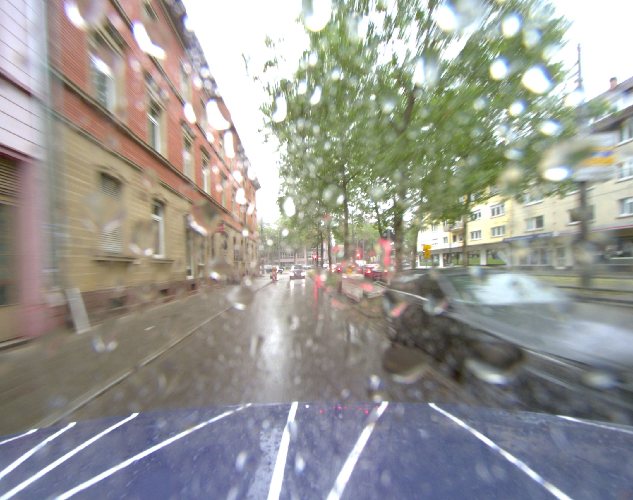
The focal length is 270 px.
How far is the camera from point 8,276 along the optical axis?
429 centimetres

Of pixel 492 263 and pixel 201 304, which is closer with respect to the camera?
pixel 201 304

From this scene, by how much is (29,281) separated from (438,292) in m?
7.11

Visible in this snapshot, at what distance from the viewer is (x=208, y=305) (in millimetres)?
10320

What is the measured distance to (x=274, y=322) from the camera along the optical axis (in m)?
7.84

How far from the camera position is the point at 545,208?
2886 cm

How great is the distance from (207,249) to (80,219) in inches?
347

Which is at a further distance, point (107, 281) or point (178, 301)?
point (178, 301)

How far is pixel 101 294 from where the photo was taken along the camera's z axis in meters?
6.27

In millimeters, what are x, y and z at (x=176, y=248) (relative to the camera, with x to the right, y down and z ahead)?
(-5839, -38, 10598)

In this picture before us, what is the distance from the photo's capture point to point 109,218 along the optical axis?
23.1ft

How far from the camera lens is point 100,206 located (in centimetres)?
672

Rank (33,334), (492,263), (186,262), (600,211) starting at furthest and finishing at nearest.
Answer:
(492,263) → (600,211) → (186,262) → (33,334)

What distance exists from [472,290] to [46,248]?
754 cm

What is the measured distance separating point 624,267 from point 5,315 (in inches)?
1339

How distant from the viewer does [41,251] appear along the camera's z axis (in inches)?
184

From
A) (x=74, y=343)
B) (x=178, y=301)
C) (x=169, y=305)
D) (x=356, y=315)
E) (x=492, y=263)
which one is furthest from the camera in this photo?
(x=492, y=263)

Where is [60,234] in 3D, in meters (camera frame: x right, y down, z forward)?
(-5.39, -0.33, 5.22)

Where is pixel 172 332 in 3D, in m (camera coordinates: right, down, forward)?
(-3.63, 2.06, 6.26)

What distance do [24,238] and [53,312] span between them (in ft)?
4.75

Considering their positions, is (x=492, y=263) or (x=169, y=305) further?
(x=492, y=263)

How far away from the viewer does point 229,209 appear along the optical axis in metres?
20.3

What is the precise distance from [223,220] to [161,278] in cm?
947
